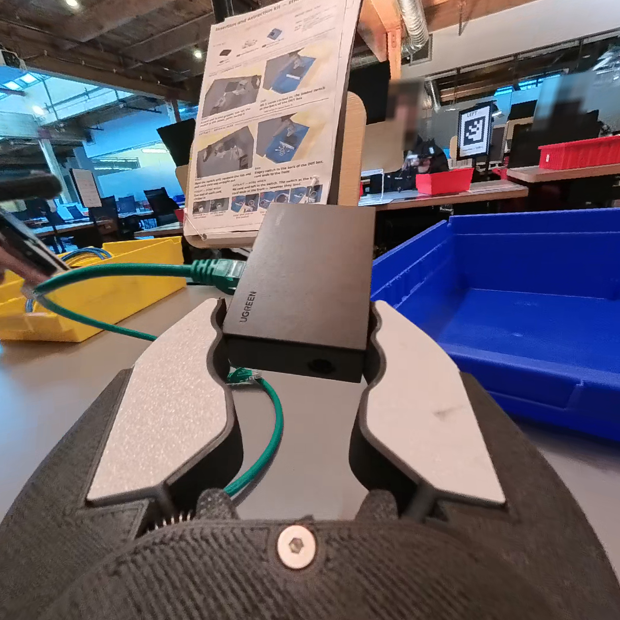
<question>Camera distance of the blue bin at column 535, row 313? No need to be exact.</question>
<answer>376 millimetres</answer>
<question>What's the camera's distance to the black switch at column 308, row 284? No need to be exact.</question>
<answer>126 millimetres</answer>
<question>For this image, determine the depth of the stand at column 350, row 152. No need to be exact.</question>
<answer>497 millimetres</answer>
<question>State how much farther from the camera point column 477, row 237 is than point column 465, row 393. No need to be exact.</question>
<answer>357 millimetres</answer>
<question>Estimate the distance between the camera and point column 378, row 280. No need to be exact.</question>
<answer>284 millimetres</answer>
<question>Under 5000 millimetres from the camera, point column 467, row 126?</question>
<answer>Yes</answer>
<question>How do point column 16, row 223 and point column 100, row 383 compare, which is closer to the camera?</question>
<answer>Point column 100, row 383</answer>
<question>Let me know the depth of point column 103, row 292. No need to be exact.</question>
<answer>479 millimetres</answer>
